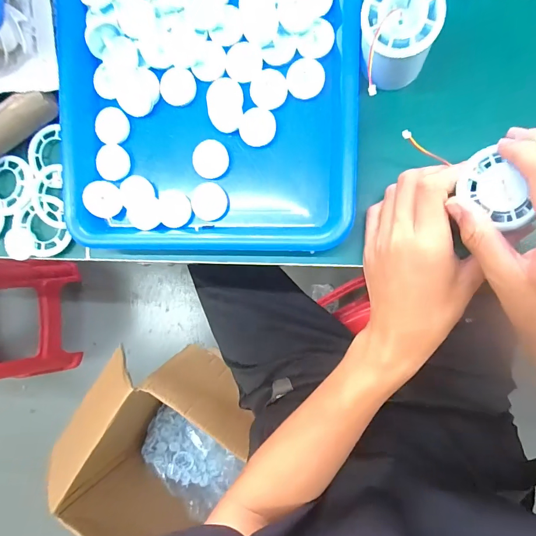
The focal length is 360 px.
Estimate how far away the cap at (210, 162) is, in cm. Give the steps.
Opposite edges: (210, 139), (210, 180)
Actual size ≈ 3.5 cm
Size in pixels = 180 − 139 = 41 px
Depth = focal length × actual size / size in pixels = 360 × 3.5 / 41 = 30.7 cm
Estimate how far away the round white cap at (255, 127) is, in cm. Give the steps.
Opposite edges: (257, 107), (257, 147)
Actual size ≈ 3.4 cm
Size in pixels = 147 − 107 = 40 px
Depth = focal length × actual size / size in pixels = 360 × 3.4 / 40 = 30.6 cm
